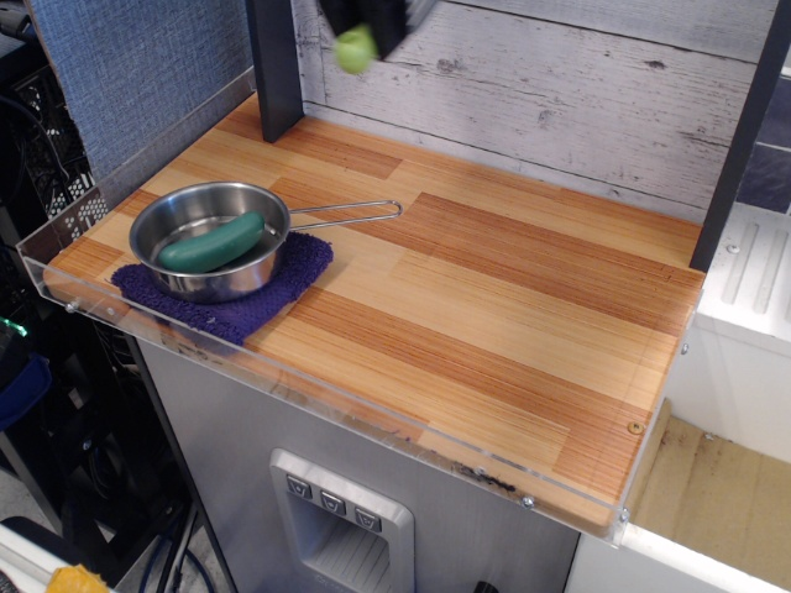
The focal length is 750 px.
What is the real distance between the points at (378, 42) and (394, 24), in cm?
1.8
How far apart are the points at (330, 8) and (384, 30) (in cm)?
3.6
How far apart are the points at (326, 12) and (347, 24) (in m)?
0.015
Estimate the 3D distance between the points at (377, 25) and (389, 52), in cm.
1.9
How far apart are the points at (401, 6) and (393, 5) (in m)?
0.004
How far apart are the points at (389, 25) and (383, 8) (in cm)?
2.2
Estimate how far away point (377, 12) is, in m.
0.416
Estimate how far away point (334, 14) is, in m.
0.435
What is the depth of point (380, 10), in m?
0.415
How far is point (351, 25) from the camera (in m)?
0.449
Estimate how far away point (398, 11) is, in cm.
43.9
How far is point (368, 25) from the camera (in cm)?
42.7
